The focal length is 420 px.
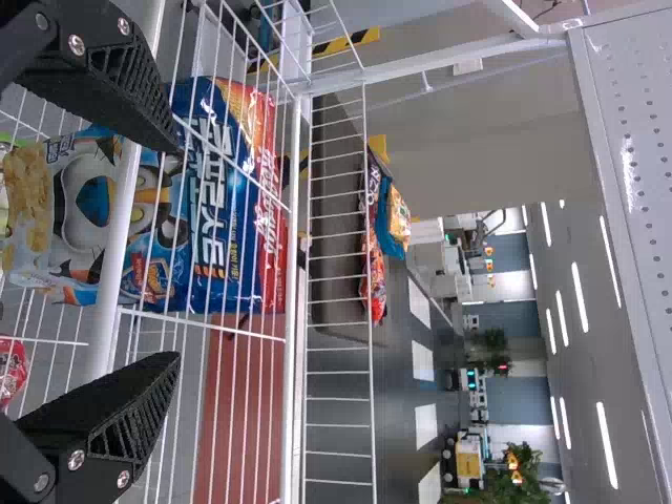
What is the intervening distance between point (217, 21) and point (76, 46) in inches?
84.52

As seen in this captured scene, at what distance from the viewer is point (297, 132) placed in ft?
1.837

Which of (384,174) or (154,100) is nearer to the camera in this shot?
(154,100)

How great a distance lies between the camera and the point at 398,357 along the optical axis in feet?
16.390

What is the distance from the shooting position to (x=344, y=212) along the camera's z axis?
1278 mm

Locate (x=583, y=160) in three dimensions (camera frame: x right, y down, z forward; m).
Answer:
(1.035, -0.383, 1.752)

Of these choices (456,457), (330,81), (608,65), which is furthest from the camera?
(456,457)

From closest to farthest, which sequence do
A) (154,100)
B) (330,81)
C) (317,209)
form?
(154,100), (330,81), (317,209)

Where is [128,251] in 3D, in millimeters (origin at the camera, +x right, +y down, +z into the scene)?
(-220, 2, 427)

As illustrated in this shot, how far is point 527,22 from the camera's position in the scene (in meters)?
0.460

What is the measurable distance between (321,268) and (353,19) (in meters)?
1.498

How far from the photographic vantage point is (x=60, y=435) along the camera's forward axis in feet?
0.332

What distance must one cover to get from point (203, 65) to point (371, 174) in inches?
37.84

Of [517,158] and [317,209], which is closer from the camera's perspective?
[317,209]

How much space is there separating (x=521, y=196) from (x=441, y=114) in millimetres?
663

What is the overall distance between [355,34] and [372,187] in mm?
986

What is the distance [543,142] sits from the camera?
164.9 cm

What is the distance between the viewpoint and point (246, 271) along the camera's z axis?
460mm

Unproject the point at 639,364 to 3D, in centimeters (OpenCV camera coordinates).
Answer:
(26.0, 10.0, 35.6)

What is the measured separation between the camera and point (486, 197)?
6.751 feet

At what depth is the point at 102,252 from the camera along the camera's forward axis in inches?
16.86

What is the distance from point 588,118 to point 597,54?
0.079 meters

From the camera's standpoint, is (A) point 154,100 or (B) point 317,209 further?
(B) point 317,209
